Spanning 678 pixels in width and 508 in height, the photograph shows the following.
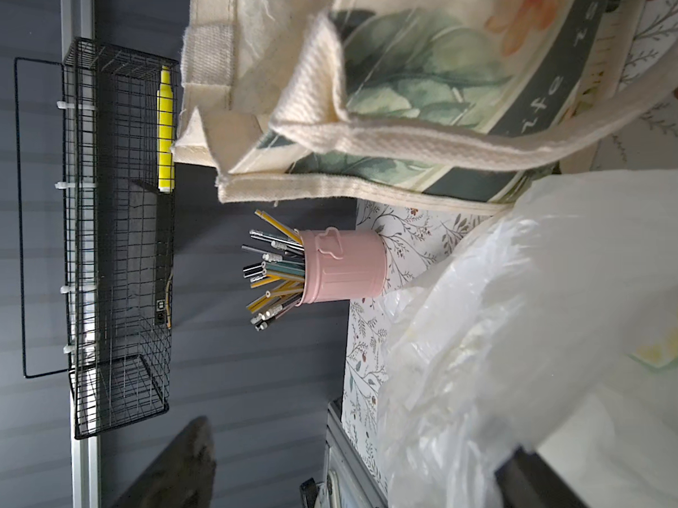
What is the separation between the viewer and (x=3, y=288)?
1.610ft

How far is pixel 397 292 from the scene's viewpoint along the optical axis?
0.45 metres

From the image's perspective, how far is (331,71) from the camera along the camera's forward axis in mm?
99

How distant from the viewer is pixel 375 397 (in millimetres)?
550

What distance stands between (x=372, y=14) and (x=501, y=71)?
0.07 meters

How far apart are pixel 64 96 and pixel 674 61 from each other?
0.56 metres

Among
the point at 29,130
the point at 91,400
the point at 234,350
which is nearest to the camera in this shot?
the point at 29,130

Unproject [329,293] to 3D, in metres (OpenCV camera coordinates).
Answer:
(-0.011, 0.045, 0.492)

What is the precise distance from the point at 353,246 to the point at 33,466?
518mm

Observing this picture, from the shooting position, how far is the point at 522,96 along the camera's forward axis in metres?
0.16

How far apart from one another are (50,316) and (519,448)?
601 millimetres

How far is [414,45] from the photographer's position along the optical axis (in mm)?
118

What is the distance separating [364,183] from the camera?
18.8cm

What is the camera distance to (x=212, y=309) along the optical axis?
602 millimetres

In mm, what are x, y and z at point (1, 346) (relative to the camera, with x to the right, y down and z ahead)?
(-426, 108, 505)

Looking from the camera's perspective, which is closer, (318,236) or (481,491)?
(481,491)

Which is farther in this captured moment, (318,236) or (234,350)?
(234,350)

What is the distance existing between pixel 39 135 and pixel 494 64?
54.2 centimetres

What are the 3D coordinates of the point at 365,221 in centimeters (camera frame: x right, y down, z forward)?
(4.0, -4.7, 56.5)

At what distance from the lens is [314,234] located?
0.49 meters

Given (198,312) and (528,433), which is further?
(198,312)

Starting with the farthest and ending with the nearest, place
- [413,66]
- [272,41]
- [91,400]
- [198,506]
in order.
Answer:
[91,400] > [272,41] > [413,66] > [198,506]

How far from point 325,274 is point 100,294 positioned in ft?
1.00
